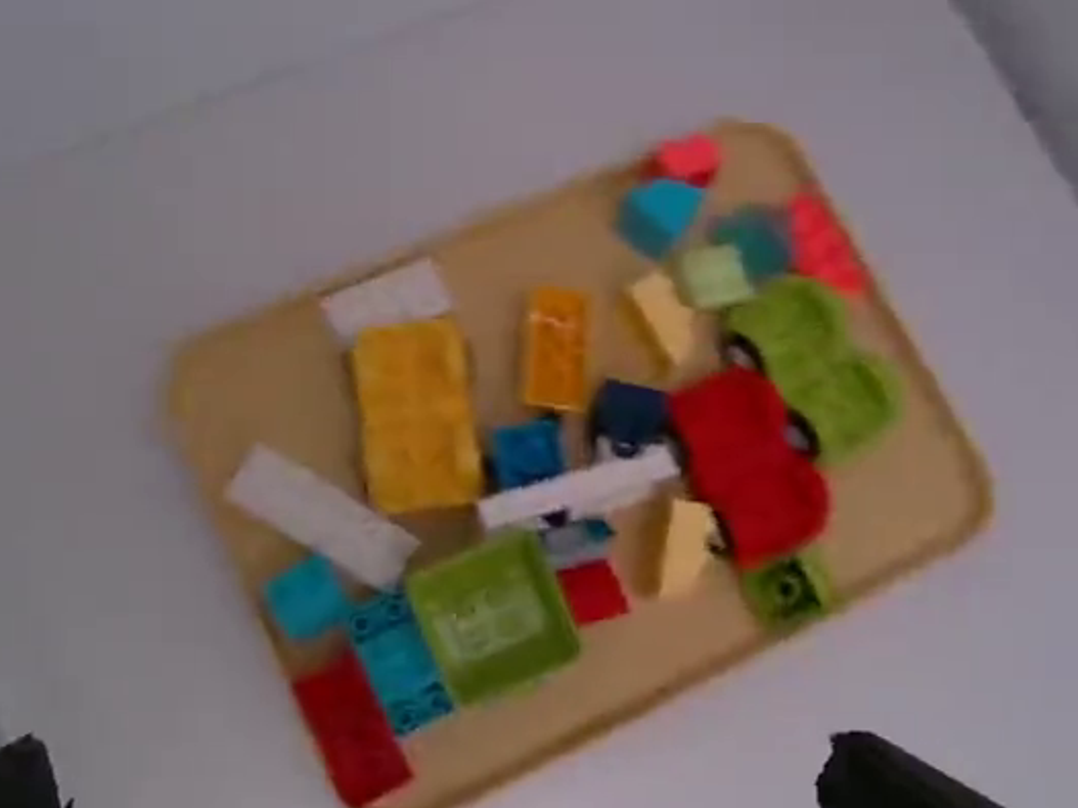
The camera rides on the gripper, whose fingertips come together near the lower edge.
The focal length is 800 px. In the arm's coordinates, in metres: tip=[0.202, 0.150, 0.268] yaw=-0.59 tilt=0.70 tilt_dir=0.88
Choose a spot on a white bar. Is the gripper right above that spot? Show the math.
White bar: at (581, 489)
Spot straight below the gripper: (390, 712)
Offset right in the picture ≈ 0.088 m
Offset up in the picture ≈ 0.101 m
Picture right, in the arm's axes = (cos(yaw), sin(yaw)) = (cos(-0.59), sin(-0.59)) = (0.831, -0.556)
Picture up, in the arm's axes = (-sin(yaw), cos(yaw)) = (0.556, 0.831)
Move = offset right * picture right + offset up * picture up = 0.088 * (0.831, -0.556) + 0.101 * (0.556, 0.831) = (0.129, 0.035) m
New position = tip + move = (0.202, 0.150) + (0.129, 0.035) = (0.331, 0.185) m
Distance to move = sqrt(0.129^2 + 0.035^2) = 0.134 m
Lined up (within 0.02 m)? 0.134 >= 0.02, so no
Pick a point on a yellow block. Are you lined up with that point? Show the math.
Yellow block: at (418, 420)
Spot straight below the gripper: (390, 712)
Offset right in the picture ≈ 0.011 m
Offset up in the picture ≈ 0.138 m
Picture right, in the arm's axes = (cos(yaw), sin(yaw)) = (cos(-0.59), sin(-0.59)) = (0.831, -0.556)
Picture up, in the arm's axes = (-sin(yaw), cos(yaw)) = (0.556, 0.831)
Move = offset right * picture right + offset up * picture up = 0.011 * (0.831, -0.556) + 0.138 * (0.556, 0.831) = (0.086, 0.109) m
New position = tip + move = (0.202, 0.150) + (0.086, 0.109) = (0.288, 0.259) m
Distance to move = sqrt(0.086^2 + 0.109^2) = 0.139 m
Lined up (within 0.02 m)? 0.139 >= 0.02, so no
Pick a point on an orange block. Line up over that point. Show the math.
Orange block: at (557, 354)
Spot straight below the gripper: (390, 712)
Offset right in the picture ≈ 0.083 m
Offset up in the picture ≈ 0.177 m
Picture right, in the arm's axes = (cos(yaw), sin(yaw)) = (cos(-0.59), sin(-0.59)) = (0.831, -0.556)
Picture up, in the arm's axes = (-sin(yaw), cos(yaw)) = (0.556, 0.831)
Move = offset right * picture right + offset up * picture up = 0.083 * (0.831, -0.556) + 0.177 * (0.556, 0.831) = (0.167, 0.101) m
New position = tip + move = (0.202, 0.150) + (0.167, 0.101) = (0.369, 0.251) m
Distance to move = sqrt(0.167^2 + 0.101^2) = 0.195 m
Lined up before moving (within 0.02 m)? 0.195 >= 0.02, so no
